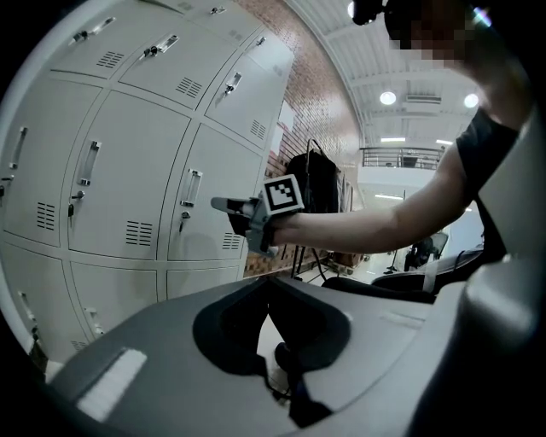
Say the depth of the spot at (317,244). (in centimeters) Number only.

23.2

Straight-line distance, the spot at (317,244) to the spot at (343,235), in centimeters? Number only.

5.0

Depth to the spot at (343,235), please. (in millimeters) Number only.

213

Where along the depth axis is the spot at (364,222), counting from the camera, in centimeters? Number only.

20.5

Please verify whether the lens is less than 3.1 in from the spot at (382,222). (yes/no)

no

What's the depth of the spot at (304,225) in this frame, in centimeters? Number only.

22.8

